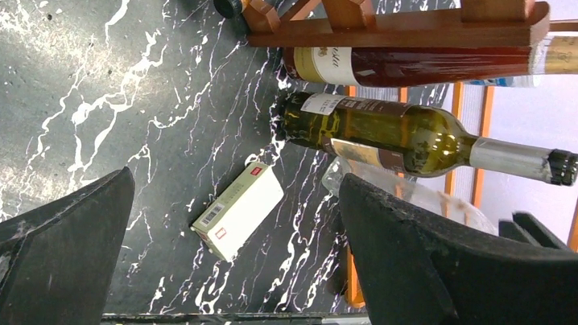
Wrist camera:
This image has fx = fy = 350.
<question>Which direction of camera yaw, left or right, would take the wine bottle at pixel (410, 139) farther from the middle of the image?</question>
<answer>left</answer>
<question>Suppose the wine bottle at pixel (410, 139) and a cup placed at the exact middle of the image trade positions. Which way does the wine bottle at pixel (410, 139) travel, left or right?</question>
<answer>left</answer>
